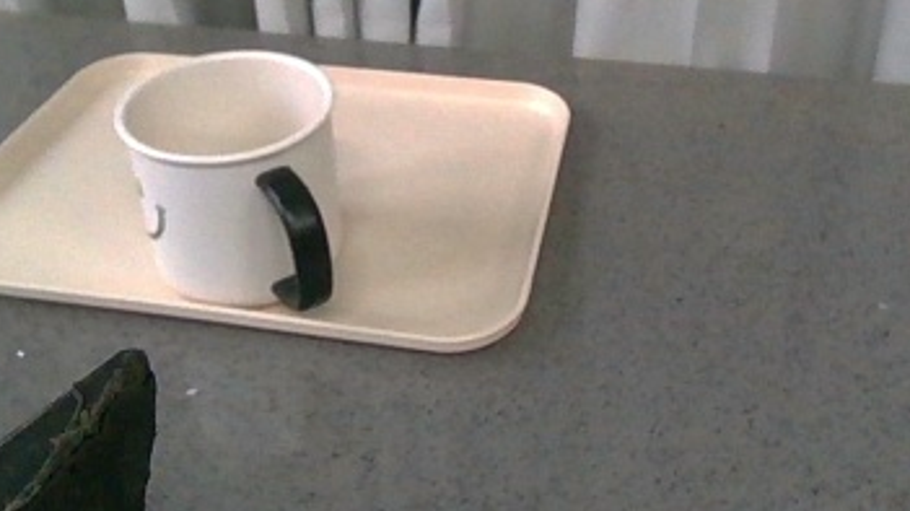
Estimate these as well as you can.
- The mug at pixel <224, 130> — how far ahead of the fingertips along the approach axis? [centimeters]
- Measured along the approach axis, the fingertips are short of the mug at pixel <224, 130> by 36.7 centimeters.
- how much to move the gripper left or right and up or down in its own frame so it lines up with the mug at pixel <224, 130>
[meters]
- The in-plane displacement from the gripper axis to the mug at pixel <224, 130> amounts to 0.143 meters left and 0.173 meters down.
